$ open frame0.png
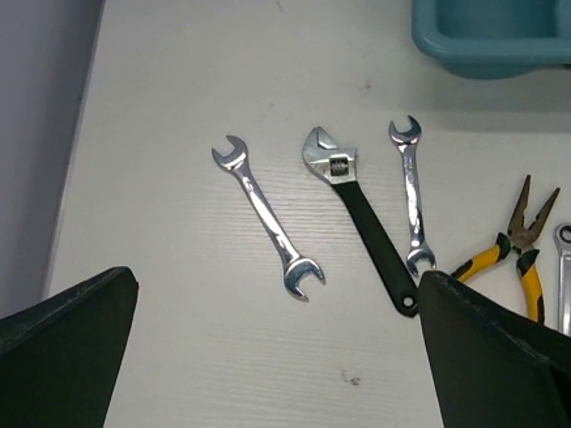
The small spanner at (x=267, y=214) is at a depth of 469 millimeters.
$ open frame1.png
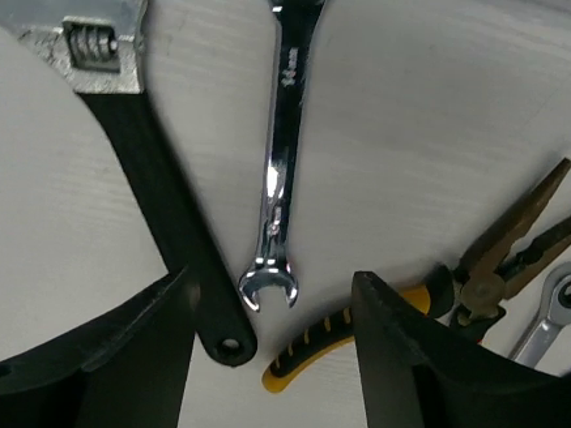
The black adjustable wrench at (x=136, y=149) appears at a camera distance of 183 millimeters.
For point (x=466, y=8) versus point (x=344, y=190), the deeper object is point (x=344, y=190).
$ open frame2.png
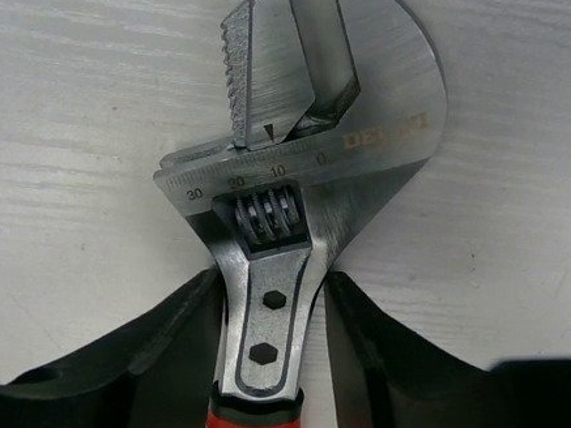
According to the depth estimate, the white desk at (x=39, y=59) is 119 millimeters from the camera.
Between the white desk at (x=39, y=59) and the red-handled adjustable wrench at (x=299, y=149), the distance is 64 millimeters.
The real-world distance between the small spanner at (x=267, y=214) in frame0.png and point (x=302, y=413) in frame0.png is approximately 175 millimeters.
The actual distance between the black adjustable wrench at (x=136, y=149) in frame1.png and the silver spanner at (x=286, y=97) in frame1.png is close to 57 millimeters.
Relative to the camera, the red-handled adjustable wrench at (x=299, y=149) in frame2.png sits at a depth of 118 millimeters.
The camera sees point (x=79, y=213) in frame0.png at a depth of 495 millimeters.
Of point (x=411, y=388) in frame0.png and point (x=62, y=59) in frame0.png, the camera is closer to point (x=411, y=388) in frame0.png.
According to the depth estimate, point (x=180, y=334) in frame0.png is 451 millimeters from the camera.
